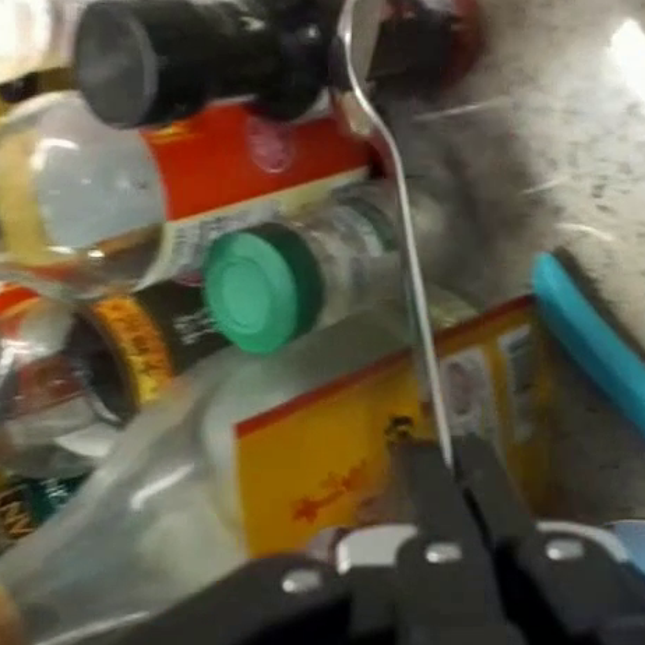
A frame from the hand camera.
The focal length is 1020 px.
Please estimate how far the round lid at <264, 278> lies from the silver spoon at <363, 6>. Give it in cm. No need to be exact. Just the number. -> 9
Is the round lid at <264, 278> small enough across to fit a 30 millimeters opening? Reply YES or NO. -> NO
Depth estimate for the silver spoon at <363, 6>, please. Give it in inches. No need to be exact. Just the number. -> 13
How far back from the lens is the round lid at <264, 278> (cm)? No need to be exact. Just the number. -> 33
